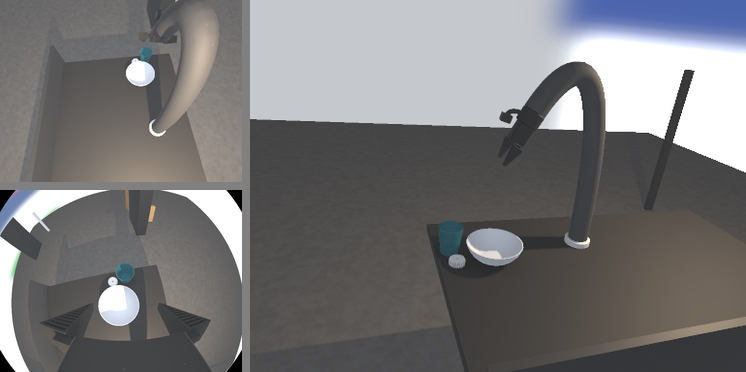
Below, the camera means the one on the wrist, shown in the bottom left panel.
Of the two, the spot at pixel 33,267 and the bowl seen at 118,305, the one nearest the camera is the bowl seen at 118,305.
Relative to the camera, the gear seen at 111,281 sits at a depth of 43.2 cm.
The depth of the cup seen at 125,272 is 44.6 cm.
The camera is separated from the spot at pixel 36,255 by 146.8 cm.
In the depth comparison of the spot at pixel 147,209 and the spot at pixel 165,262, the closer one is the spot at pixel 147,209.
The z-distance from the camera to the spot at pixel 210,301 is 95.8 cm.
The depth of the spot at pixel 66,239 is 153.0 cm.
